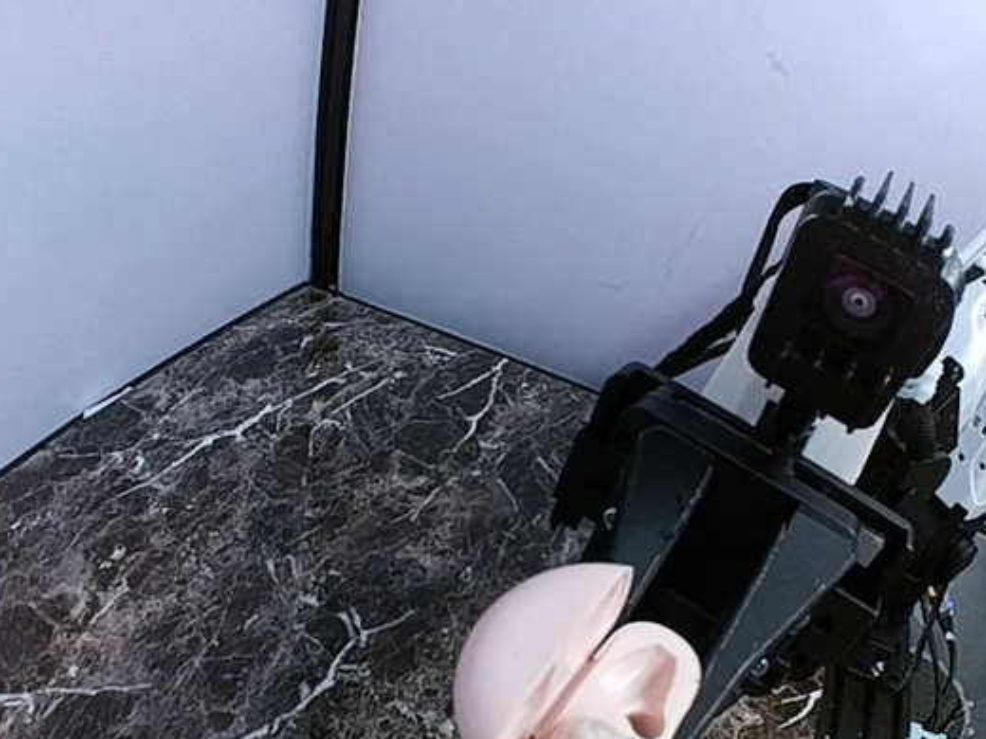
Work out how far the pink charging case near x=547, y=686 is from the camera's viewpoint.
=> Somewhere near 10.0 centimetres.
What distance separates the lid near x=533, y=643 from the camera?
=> It's roughly 10.2 centimetres from the lens.
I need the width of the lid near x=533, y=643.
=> About 1.9 centimetres, judging by the image.
